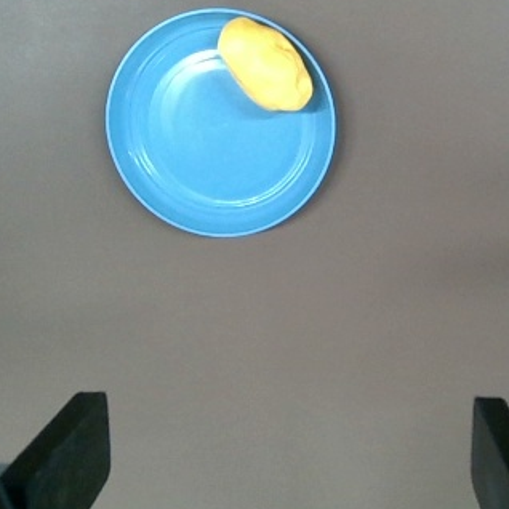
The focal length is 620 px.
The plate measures 199 millimetres across.
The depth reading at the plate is 556 millimetres.
